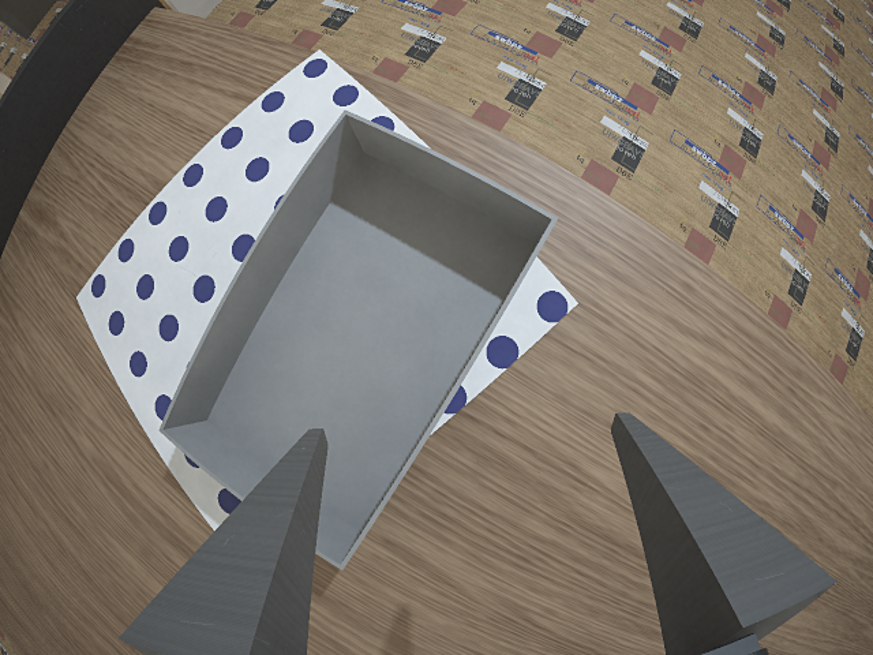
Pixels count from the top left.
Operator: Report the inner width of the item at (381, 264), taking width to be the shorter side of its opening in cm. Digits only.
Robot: 16
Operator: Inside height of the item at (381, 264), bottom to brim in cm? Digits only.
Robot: 6
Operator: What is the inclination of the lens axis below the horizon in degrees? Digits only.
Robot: 84
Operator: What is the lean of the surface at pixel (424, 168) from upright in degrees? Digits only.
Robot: 0
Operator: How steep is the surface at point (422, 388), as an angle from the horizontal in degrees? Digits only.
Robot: 0
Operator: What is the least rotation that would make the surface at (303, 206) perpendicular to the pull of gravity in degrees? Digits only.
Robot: 90
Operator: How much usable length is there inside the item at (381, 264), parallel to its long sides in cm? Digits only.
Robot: 27
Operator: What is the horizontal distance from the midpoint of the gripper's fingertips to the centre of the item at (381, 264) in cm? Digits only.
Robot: 9
